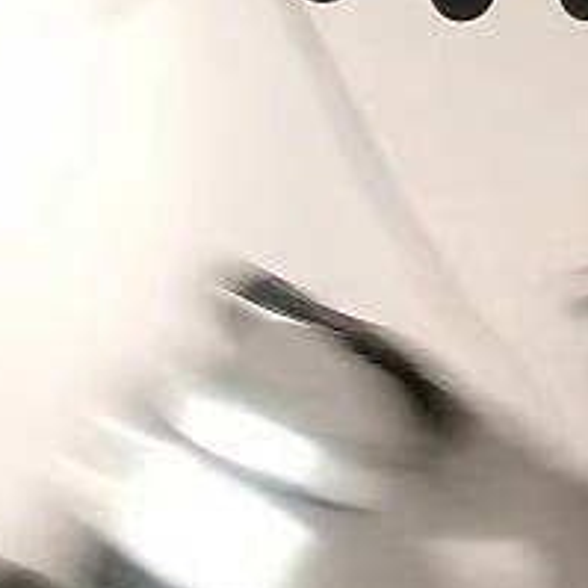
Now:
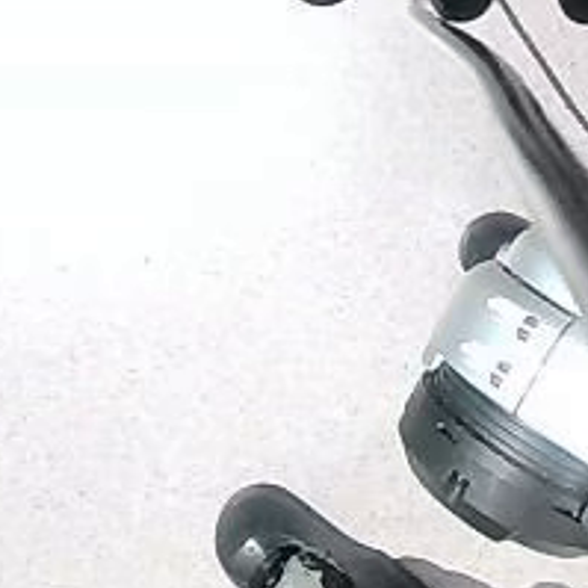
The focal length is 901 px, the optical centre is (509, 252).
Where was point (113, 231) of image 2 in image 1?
out of view
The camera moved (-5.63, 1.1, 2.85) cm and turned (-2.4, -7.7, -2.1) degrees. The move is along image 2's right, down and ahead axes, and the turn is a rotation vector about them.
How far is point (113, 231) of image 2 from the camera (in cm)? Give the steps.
In image 1: out of view, so can't triangulate
Depth ≈ 64.3 cm
